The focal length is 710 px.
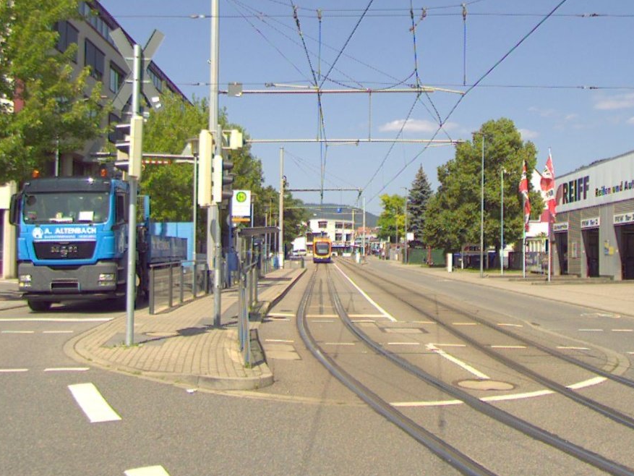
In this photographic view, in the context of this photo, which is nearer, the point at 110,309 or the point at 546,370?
the point at 546,370

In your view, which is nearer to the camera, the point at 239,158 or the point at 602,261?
the point at 602,261

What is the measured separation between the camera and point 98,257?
1598 centimetres

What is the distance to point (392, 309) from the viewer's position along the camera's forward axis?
17.4 m

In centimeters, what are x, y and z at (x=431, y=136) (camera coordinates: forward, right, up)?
(2296, 367, 316)

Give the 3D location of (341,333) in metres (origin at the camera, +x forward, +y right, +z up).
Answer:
(12.74, 0.43, -1.63)

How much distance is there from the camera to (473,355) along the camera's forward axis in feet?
33.5

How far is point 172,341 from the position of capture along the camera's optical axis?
10.3m

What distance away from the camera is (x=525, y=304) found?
21389mm

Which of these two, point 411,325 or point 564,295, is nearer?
point 411,325

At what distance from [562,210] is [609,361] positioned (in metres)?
40.3

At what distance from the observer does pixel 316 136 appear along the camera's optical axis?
75.4ft

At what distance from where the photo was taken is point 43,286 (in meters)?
16.2

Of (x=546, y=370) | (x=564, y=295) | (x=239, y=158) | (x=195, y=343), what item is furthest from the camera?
(x=239, y=158)

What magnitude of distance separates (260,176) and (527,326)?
4849cm

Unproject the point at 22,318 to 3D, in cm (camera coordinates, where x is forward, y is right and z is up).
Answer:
(1348, -561, -148)

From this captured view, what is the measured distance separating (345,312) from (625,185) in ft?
89.4

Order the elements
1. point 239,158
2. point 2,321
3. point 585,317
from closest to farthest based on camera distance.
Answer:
point 2,321, point 585,317, point 239,158

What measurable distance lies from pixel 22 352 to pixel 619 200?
3652cm

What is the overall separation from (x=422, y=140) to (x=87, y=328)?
13.9m

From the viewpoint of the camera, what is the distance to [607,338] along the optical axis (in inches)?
519

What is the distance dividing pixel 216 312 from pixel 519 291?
1572 centimetres

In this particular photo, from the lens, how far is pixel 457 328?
45.4 feet
